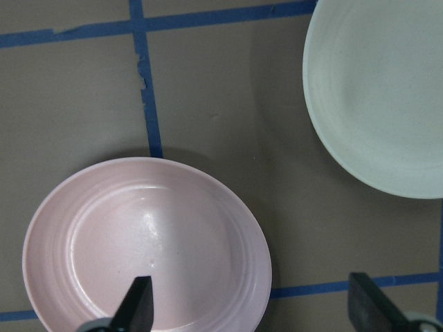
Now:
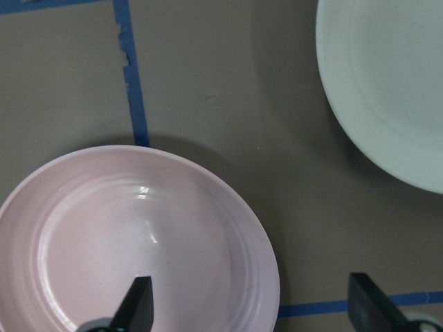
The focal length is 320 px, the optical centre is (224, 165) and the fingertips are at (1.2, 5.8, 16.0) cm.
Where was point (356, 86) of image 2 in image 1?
[336, 108]
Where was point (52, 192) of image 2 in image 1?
[79, 195]
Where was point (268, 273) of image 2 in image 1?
[262, 261]
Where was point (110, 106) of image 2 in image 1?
[129, 122]
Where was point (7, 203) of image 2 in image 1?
[43, 205]
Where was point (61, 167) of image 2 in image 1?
[87, 175]
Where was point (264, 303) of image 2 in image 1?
[258, 286]
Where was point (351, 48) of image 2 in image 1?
[332, 77]
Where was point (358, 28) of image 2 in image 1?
[338, 59]
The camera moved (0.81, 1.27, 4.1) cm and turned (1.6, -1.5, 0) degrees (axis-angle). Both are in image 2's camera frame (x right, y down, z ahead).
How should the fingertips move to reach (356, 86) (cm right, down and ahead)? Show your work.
Same point in image 1: (336, 108)
Lens distortion: small
With the camera's turn undone = (336, 108) rotated by (-1.6, 1.5, 0) degrees = (345, 117)
Disparity in y = 117 − 86 = 31 px
Pixels from centre = 117 − 165 = -48 px
Depth = (focal length × move down − pixels from centre × move ahead) ÷ disparity = (320 × 1.27 − (-48) × 4.1) ÷ 31 = (406.4 − (-196.8)) ÷ 31 = 603.2 ÷ 31 = 19.5 cm
Right of the camera = (x − centre x) × depth ÷ focal length = (356 − 224) × 19.5 ÷ 320 = 8.0 cm
Down from the camera = (y − centre y) × depth ÷ focal length = (86 − 165) × 19.5 ÷ 320 = -4.8 cm
From the fingertips = (right, down, depth) − fingertips = (8.0, -4.8, 19.5) − (1.2, 5.8, 16.0) = (6.8, -10.6, 3.5) cm
Would the fingertips close on that exact spot? no
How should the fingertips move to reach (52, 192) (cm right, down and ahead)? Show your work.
Same point in image 1: (79, 195)
Lens distortion: small
With the camera's turn undone = (79, 195) rotated by (-1.6, 1.5, 0) degrees = (89, 204)
Disparity in x = 89 − 52 = 37 px
Pixels from centre = 89 − 224 = -135 px
Depth = (focal length × move right − pixels from centre × move ahead) ÷ disparity = (320 × 0.81 − (-135) × 4.1) ÷ 37 = (259.2 − (-553.5)) ÷ 37 = 812.7 ÷ 37 = 22.0 cm
Right of the camera = (x − centre x) × depth ÷ focal length = (52 − 224) × 22.0 ÷ 320 = -11.8 cm
Down from the camera = (y − centre y) × depth ÷ focal length = (192 − 165) × 22.0 ÷ 320 = 1.9 cm
From the fingertips = (right, down, depth) − fingertips = (-11.8, 1.9, 22.0) − (1.2, 5.8, 16.0) = (-13.0, -3.9, 6.0) cm
Would the fingertips close on that exact spot? no
